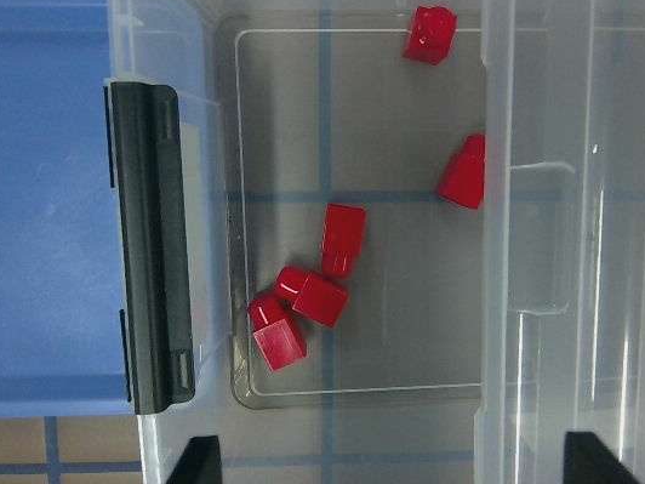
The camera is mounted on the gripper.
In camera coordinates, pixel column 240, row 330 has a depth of 48.8 centimetres.
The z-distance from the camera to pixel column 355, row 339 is 49.2 centimetres.
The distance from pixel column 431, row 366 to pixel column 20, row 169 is 38.4 centimetres.
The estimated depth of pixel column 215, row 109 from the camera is 45.7 centimetres.
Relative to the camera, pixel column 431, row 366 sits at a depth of 49.8 centimetres.
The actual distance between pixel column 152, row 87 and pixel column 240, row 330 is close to 24.7 centimetres.
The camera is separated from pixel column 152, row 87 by 29.7 centimetres.
